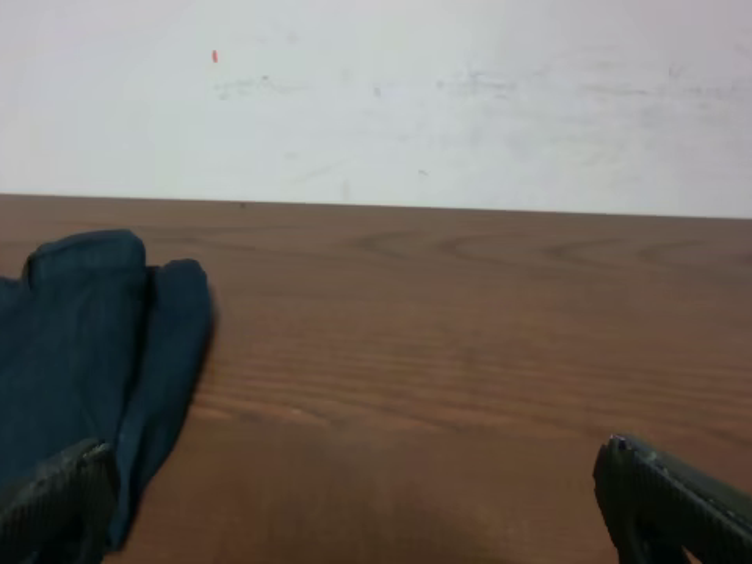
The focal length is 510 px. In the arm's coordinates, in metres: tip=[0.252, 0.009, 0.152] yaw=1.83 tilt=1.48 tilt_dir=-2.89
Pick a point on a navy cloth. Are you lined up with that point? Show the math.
Navy cloth: at (13, 367)
Going straight down, the gripper lands: below the picture
Gap right in the picture: about -0.196 m
Gap up in the picture: about 0.159 m
Picture right, in the arm's axes = (cos(yaw), sin(yaw)) = (cos(1.83), sin(1.83)) = (-0.256, 0.967)
Picture up, in the arm's axes = (-sin(yaw), cos(yaw)) = (-0.967, -0.256)
Move = gap right * picture right + gap up * picture up = -0.196 * (-0.256, 0.967) + 0.159 * (-0.967, -0.256) = (-0.104, -0.230) m
New position = tip + move = (0.252, 0.009) + (-0.104, -0.230) = (0.148, -0.221) m
Distance to move = sqrt((-0.104)^2 + (-0.230)^2) = 0.252 m
Lined up (within 0.02 m)? 0.252 >= 0.02, so no
